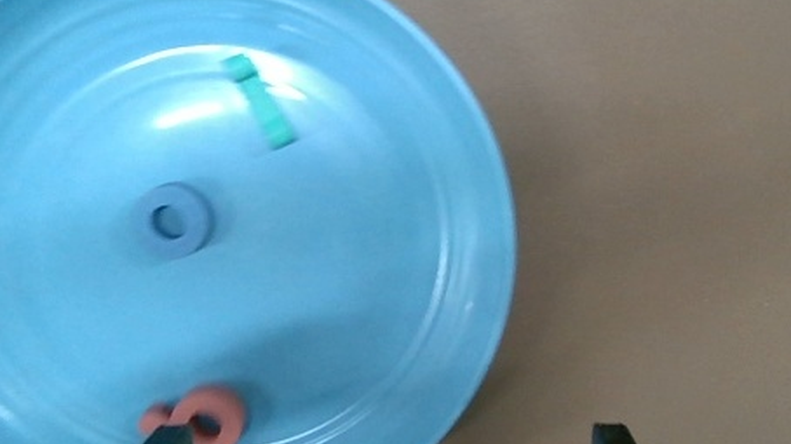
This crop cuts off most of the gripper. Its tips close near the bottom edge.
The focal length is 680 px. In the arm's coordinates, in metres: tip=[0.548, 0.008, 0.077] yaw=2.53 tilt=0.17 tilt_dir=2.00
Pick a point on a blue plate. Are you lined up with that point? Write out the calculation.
Blue plate: at (229, 72)
Going straight down, the gripper lands at: (376, 324)
Error right in the picture: about -0.044 m
Error up in the picture: about 0.089 m
Picture right, in the arm's axes = (cos(yaw), sin(yaw)) = (cos(2.53), sin(2.53)) = (-0.819, 0.574)
Picture up, in the arm's axes = (-sin(yaw), cos(yaw)) = (-0.574, -0.819)
Move = error right * picture right + error up * picture up = -0.044 * (-0.819, 0.574) + 0.089 * (-0.574, -0.819) = (-0.015, -0.098) m
Target = tip + move = (0.548, 0.008) + (-0.015, -0.098) = (0.533, -0.090) m
Distance to move = sqrt((-0.015)^2 + (-0.098)^2) = 0.099 m
Lined up (within 0.02 m)? 0.099 >= 0.02, so no
